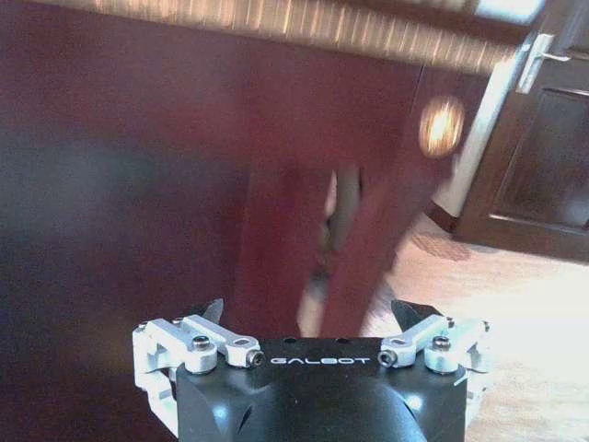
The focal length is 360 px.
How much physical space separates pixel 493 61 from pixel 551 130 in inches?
65.59

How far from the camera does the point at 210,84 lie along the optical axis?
30.1 cm

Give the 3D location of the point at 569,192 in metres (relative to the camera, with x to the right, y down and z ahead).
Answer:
(1.380, -0.151, 1.768)

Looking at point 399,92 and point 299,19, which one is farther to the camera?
point 399,92

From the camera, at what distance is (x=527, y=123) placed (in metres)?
1.615

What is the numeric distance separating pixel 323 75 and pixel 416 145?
11.5 centimetres

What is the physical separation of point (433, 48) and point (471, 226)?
176.6cm

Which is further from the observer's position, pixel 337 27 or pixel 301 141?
pixel 301 141

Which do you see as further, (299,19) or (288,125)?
(288,125)

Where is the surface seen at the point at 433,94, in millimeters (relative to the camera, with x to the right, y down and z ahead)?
(134, -121, 335)

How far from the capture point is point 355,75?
0.312 metres

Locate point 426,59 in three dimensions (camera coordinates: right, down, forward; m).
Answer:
(0.119, -0.143, 0.312)

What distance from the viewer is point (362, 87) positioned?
31.8 centimetres

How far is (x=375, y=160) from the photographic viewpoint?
0.354 metres

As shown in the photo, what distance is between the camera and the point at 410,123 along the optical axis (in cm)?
33.9

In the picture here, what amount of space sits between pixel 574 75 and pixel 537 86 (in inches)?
5.89

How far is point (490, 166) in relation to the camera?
1.741 m

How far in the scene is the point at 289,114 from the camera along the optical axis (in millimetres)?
322

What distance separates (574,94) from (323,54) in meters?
1.779

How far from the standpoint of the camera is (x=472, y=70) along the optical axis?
0.322 metres

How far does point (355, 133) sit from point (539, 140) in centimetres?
173.1
